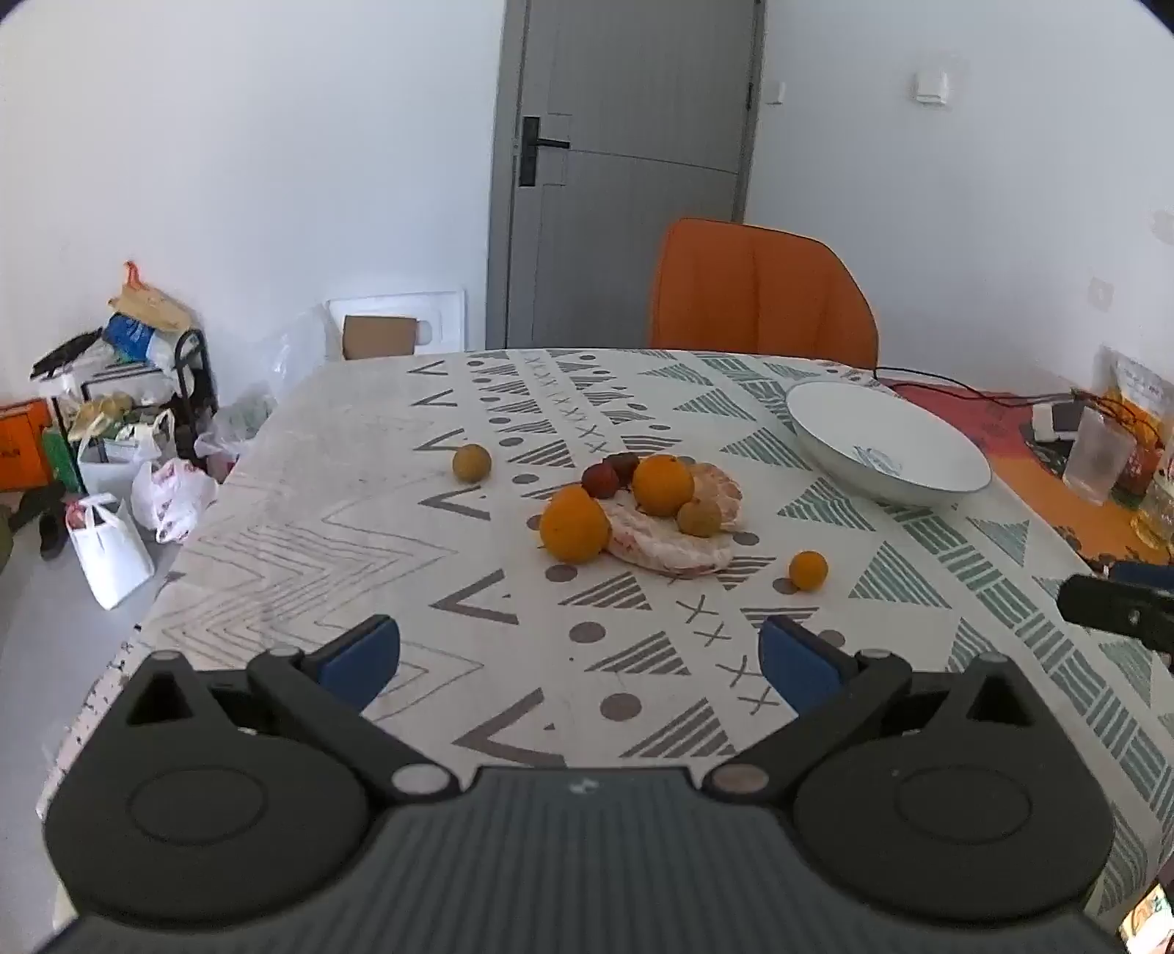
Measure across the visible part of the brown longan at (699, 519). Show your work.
Actual span ≈ 2.8 cm
Edge pixels: (676, 519), (720, 519)
Span in the image = 720 - 676 = 44 px
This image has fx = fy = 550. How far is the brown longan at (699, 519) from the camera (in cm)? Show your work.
Distance from the camera = focal length × actual span / span in the image = 550 × 2.8 / 44 = 35.0 cm
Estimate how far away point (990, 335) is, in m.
0.849
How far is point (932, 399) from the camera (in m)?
0.645
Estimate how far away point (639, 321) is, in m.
1.843
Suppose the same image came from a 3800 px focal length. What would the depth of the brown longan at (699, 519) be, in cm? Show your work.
Distance from the camera = focal length × actual span / span in the image = 3800 × 2.8 / 44 = 241.8 cm
